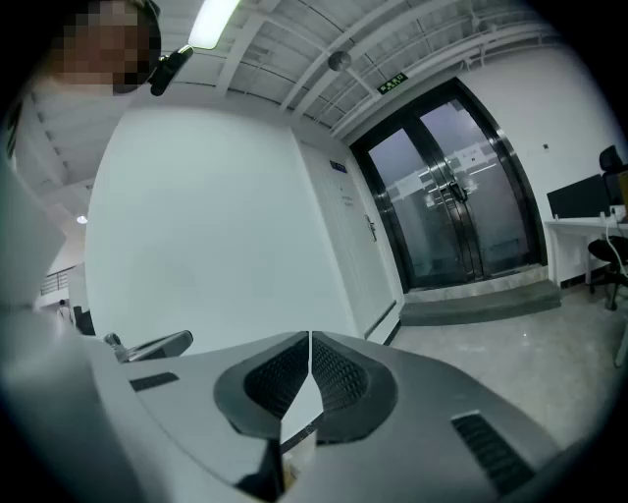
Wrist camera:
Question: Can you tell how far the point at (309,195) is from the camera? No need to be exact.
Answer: Approximately 112 cm.

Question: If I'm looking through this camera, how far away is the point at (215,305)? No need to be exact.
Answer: It's 57 cm away.

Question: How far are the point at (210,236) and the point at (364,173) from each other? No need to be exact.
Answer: I get 218 cm.

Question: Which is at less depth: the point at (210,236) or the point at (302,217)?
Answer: The point at (210,236) is closest.

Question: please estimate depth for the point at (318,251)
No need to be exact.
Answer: Depth: 104 cm.

